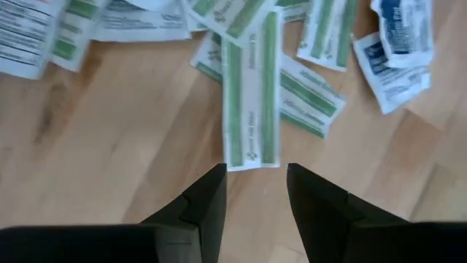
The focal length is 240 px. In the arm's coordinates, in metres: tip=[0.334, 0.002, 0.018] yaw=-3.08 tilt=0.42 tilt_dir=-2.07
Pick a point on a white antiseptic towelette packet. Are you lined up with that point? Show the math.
White antiseptic towelette packet: pixel (325, 44)
Where the gripper would land: (245, 163)
Error right in the picture ≈ 0.048 m
Error up in the picture ≈ 0.071 m
Picture right, in the arm's axes = (cos(yaw), sin(yaw)) = (cos(-3.08), sin(-3.08)) = (-0.998, -0.062)
Picture up, in the arm's axes = (-sin(yaw), cos(yaw)) = (0.062, -0.998)
Move = error right × picture right + error up × picture up = 0.048 × (-0.998, -0.062) + 0.071 × (0.062, -0.998) = (-0.044, -0.074) m
Goal = tip + move = (0.334, 0.002) + (-0.044, -0.074) = (0.290, -0.072) m
Distance to move = √((-0.044)² + (-0.074)²) = 0.086 m
Lined up (within 0.02 m)? 0.086 ≥ 0.02, so no
